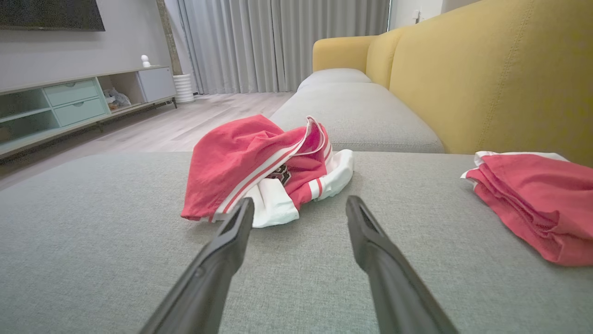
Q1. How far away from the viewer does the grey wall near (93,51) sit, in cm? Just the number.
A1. 205.4

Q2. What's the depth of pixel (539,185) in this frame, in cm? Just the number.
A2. 23.5

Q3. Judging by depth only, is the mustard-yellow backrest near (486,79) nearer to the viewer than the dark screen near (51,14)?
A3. Yes

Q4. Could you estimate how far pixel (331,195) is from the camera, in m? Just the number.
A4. 0.283

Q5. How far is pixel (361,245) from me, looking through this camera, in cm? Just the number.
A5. 8.4

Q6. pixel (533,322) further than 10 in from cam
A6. No

